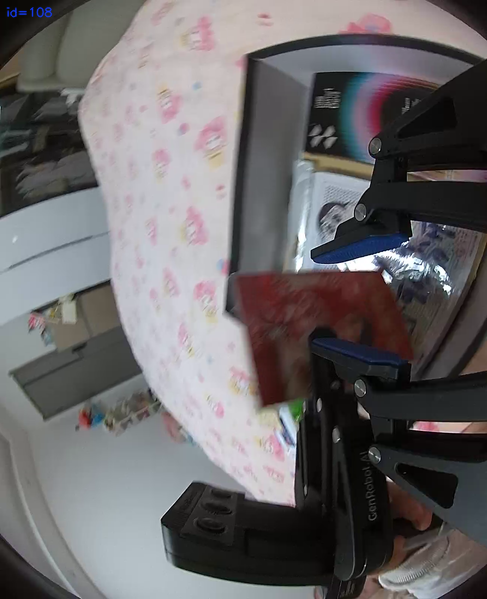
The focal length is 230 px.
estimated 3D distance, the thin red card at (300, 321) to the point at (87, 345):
2789 mm
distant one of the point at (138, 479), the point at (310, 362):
The point at (138, 479)
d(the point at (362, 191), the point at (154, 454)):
2681 mm
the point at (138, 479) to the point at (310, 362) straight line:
2574 mm
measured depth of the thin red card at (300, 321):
142 mm
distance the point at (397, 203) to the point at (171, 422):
2504 mm
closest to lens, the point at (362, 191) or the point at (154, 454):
The point at (362, 191)
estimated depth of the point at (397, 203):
57 mm
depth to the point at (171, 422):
2024 mm
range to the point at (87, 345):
2085 mm
